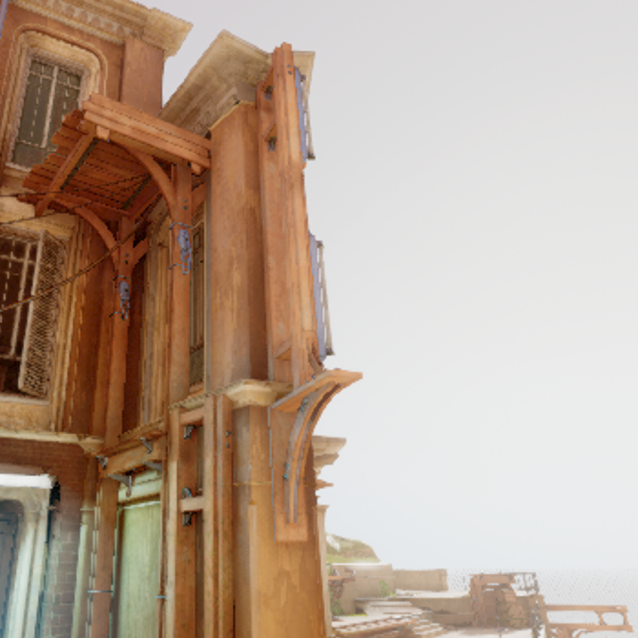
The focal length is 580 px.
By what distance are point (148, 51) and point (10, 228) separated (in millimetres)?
4805

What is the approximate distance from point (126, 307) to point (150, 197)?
1710 mm

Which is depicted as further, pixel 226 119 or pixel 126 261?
pixel 126 261

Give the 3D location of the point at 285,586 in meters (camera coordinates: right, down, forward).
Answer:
(-0.35, 2.33, 5.32)

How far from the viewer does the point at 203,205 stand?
8510mm

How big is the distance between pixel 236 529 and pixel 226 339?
78.6 inches

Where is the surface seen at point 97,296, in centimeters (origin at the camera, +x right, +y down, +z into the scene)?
(-351, -37, 869)

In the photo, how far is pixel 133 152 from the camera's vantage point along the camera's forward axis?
736 centimetres

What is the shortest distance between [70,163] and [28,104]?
10.3 feet

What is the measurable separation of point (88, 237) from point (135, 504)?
4242 mm

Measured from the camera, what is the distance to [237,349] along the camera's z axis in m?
6.32

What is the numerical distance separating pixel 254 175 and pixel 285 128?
0.80 meters

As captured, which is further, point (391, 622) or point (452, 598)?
point (452, 598)

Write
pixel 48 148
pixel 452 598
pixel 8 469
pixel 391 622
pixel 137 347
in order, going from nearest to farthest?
pixel 8 469, pixel 137 347, pixel 48 148, pixel 391 622, pixel 452 598

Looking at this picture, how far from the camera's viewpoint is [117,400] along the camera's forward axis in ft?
26.2

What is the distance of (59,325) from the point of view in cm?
841

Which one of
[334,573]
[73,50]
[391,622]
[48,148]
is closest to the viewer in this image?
[48,148]

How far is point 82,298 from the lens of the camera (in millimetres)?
8520

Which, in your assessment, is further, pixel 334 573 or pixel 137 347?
pixel 334 573

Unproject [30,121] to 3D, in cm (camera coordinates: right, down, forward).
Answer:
(-515, -353, 944)

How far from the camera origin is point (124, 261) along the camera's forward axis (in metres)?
8.75

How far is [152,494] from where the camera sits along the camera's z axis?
22.6 feet

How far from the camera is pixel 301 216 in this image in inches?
239
